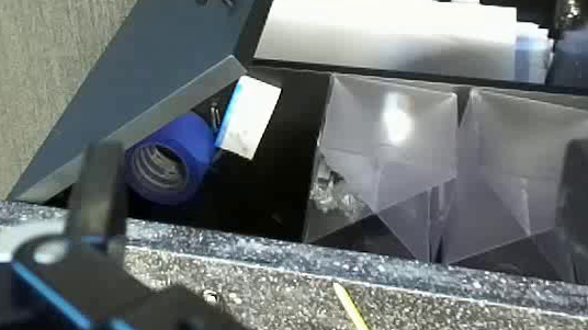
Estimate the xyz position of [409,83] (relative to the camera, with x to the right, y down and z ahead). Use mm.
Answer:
(139, -100, 999)

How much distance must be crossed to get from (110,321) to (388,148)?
2.792 feet

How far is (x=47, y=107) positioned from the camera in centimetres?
179.1

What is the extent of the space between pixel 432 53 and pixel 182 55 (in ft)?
1.862

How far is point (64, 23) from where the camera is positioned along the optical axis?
164.3 centimetres

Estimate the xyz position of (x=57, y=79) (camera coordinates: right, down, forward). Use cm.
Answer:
(-52.6, -18.9, 173.7)

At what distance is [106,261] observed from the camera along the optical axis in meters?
0.113

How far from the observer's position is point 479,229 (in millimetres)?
874

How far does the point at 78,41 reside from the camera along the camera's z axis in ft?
5.465

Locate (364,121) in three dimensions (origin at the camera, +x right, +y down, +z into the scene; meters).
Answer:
(0.082, -0.053, 0.966)

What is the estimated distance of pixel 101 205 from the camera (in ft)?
0.421

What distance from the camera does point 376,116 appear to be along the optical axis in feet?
3.170

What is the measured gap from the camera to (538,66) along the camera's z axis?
127.8cm

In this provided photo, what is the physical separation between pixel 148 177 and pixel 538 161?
438 mm

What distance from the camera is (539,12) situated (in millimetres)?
1243

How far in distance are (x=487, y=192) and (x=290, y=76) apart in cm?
29.5
